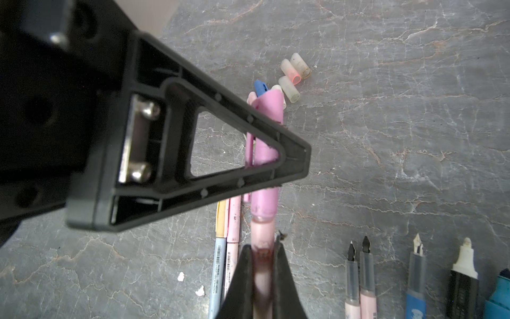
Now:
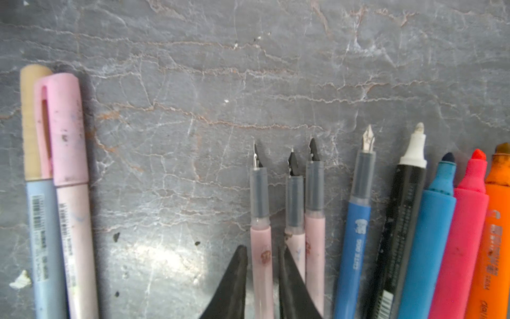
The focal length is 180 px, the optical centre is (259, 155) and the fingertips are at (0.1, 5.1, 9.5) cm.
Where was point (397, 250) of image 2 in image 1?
out of view
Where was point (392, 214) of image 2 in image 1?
[449, 314]
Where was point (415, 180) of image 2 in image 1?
[467, 287]
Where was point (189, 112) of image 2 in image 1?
[291, 209]
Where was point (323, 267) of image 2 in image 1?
out of view
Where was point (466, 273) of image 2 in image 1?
out of view
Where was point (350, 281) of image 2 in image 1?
out of view
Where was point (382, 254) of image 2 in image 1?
out of view
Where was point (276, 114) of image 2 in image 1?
[345, 216]
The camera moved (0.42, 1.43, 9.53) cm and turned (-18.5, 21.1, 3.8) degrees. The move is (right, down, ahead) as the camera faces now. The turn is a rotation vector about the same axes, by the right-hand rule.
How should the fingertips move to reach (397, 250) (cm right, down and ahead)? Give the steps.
In image 1: out of view, so can't triangulate
Depth ≈ 10.1 cm
Right of the camera ≈ 7.7 cm
Down from the camera ≈ 5.0 cm
From the fingertips = (right, down, depth) - fingertips = (7.7, 5.0, 10.1) - (0.1, 5.1, 9.5) = (7.6, -0.1, 0.6) cm
Is that point where the fingertips would close? no
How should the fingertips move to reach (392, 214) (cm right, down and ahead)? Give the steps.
In image 1: (449, 314)
Lens distortion: small
With the camera's turn undone = (449, 314) rotated by (18.5, -21.1, -3.8) degrees = (332, 203)
Shift in x = 332 - 392 = -60 px
Pixels from centre = 332 - 259 = 73 px
Depth = (focal length × move right - pixels from centre × move ahead) / shift = (180 × 0.42 - 73 × 9.53) / (-60) = (75.6 - 695.69) / (-60) = -620.09 / (-60) = 10.3 cm
Right of the camera ≈ 7.6 cm
Down from the camera ≈ 3.2 cm
From the fingertips = (right, down, depth) - fingertips = (7.6, 3.2, 10.3) - (0.1, 5.1, 9.5) = (7.5, -1.9, 0.8) cm
Is that point where the fingertips would close? no
